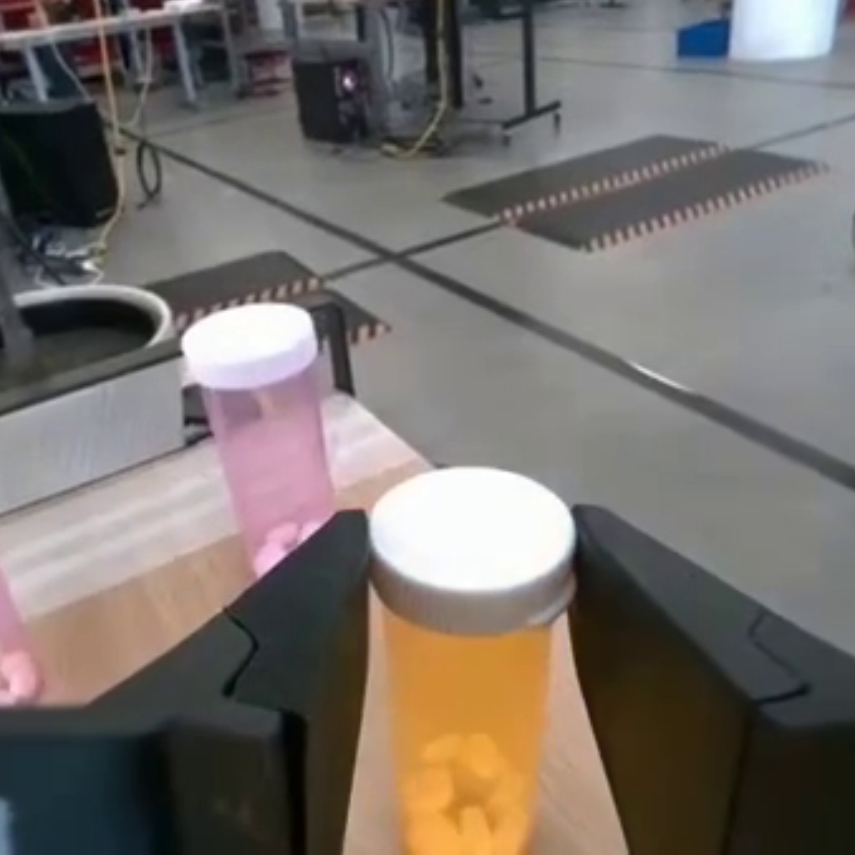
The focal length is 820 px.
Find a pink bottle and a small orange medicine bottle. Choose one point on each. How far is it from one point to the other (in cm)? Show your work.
Pink bottle: pixel (250, 346), depth: about 16.0 cm
Small orange medicine bottle: pixel (472, 535), depth: about 9.9 cm
Offset in the image plane: about 4.6 cm
Depth offset = 16.0 - 9.9 = 6.1 cm
Distance = sqrt(offset in the image plane^2 + depth offset^2) = sqrt(4.6^2 + 6.1^2) = 7.6 cm
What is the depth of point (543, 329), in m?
2.39
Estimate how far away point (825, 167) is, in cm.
333.7
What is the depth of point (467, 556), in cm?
9.6
